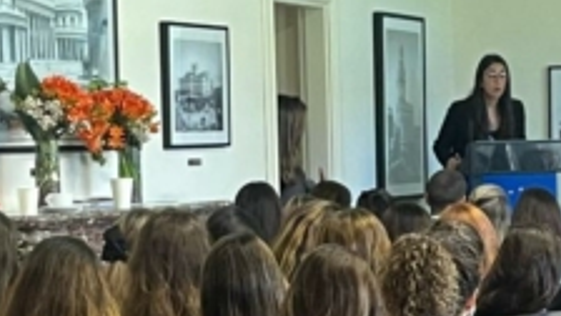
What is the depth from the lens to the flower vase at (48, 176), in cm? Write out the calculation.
Edge pixels: (44, 139), (46, 205)
Real size across the view ≈ 28.1 cm
Size in pixels = √((46 - 44)² + (205 - 139)²) = 66 px
Focal length ≈ 1650 px
Distance = focal length · real size / size in pixels = 1650 · 28.1 / 66 = 702.5 cm
